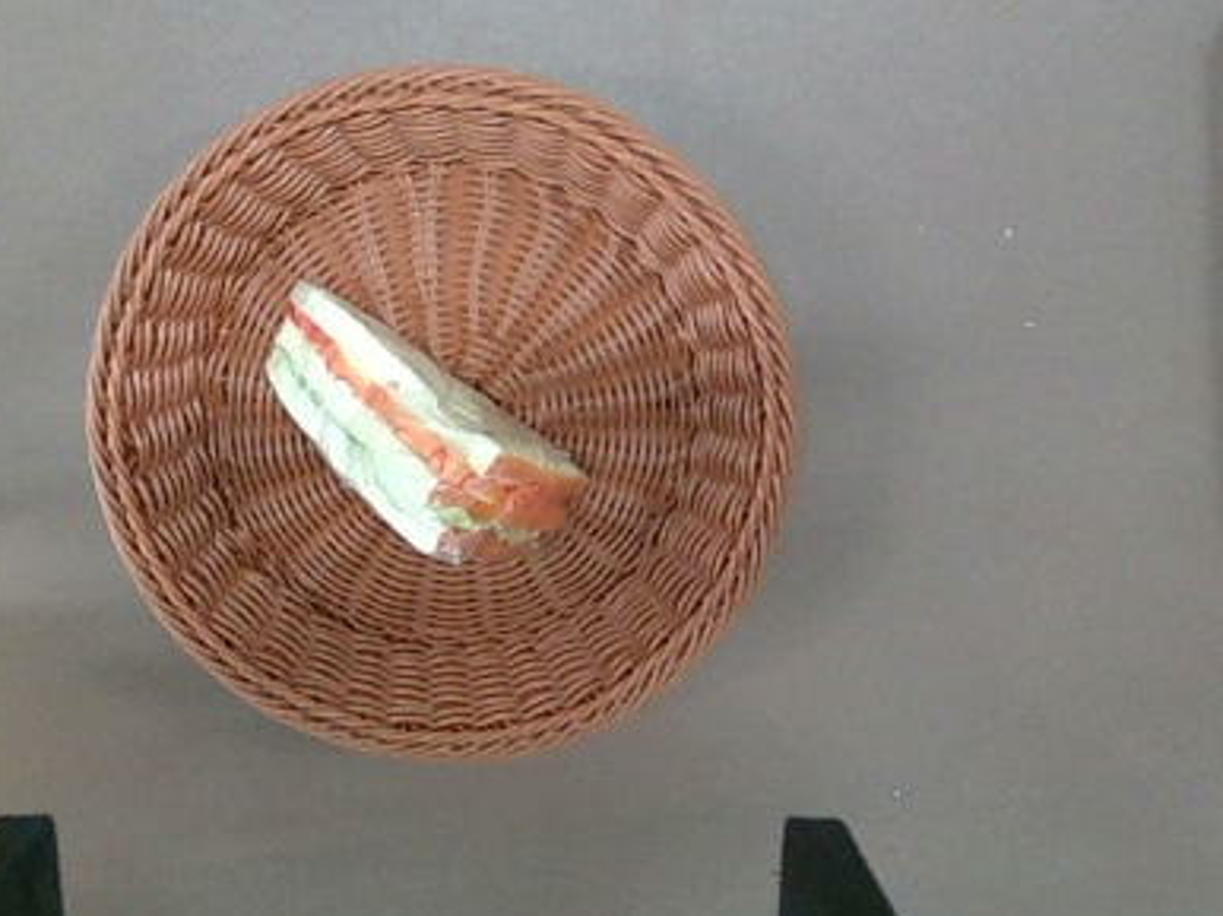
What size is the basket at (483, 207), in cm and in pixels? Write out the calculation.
True size ≈ 29.1 cm
Opposite edges: (90, 412), (793, 412)
Size in pixels = 793 - 90 = 703 px
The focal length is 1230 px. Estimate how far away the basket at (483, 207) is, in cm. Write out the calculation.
Distance = focal length × true size / size in pixels = 1230 × 29.1 / 703 = 50.9 cm
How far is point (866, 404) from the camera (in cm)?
56.1
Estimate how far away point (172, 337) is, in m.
0.522
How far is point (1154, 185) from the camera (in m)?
0.538
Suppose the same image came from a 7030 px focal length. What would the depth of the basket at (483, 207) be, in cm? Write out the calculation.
Distance = focal length × true size / size in pixels = 7030 × 29.1 / 703 = 291.0 cm
